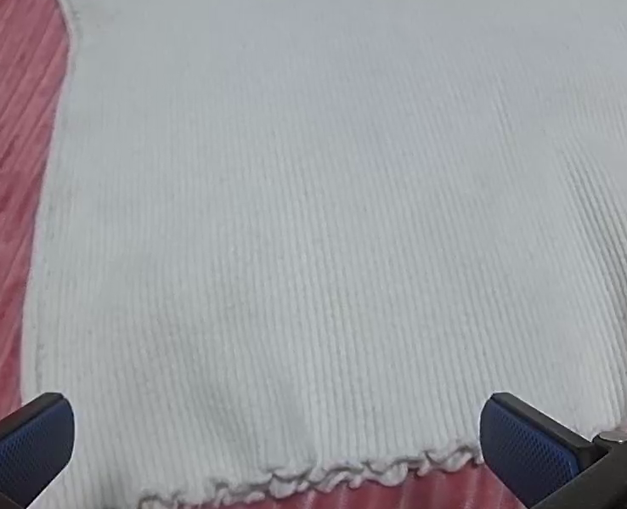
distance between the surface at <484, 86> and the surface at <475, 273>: 4.2 inches
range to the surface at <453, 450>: 8.7 inches
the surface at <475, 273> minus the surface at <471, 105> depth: -1.7 inches
